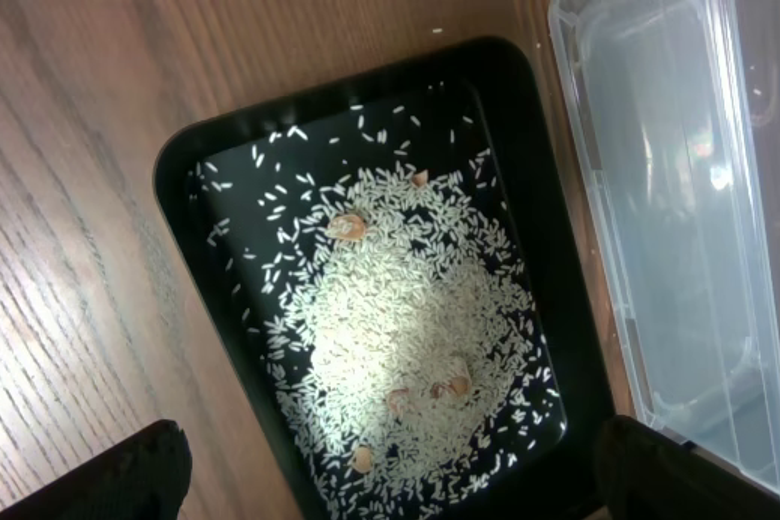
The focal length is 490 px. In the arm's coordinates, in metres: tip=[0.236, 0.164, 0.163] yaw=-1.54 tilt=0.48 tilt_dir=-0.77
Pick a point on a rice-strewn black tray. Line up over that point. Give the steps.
Rice-strewn black tray: pixel (463, 89)
Going straight down, the gripper lands at: (271, 292)
Offset right in the picture ≈ 0.109 m
Offset up in the picture ≈ 0.113 m
Picture right, in the arm's axes = (cos(yaw), sin(yaw)) = (cos(-1.54), sin(-1.54)) = (0.031, -1.000)
Picture up, in the arm's axes = (-sin(yaw), cos(yaw)) = (1.000, 0.031)
Move = offset right × picture right + offset up × picture up = 0.109 × (0.031, -1.000) + 0.113 × (1.000, 0.031) = (0.116, -0.105) m
Goal = tip + move = (0.236, 0.164) + (0.116, -0.105) = (0.352, 0.059) m
Distance to move = √(0.116² + (-0.105)²) = 0.156 m
Lined up before the move (within 0.02 m)? 0.156 ≥ 0.02, so no
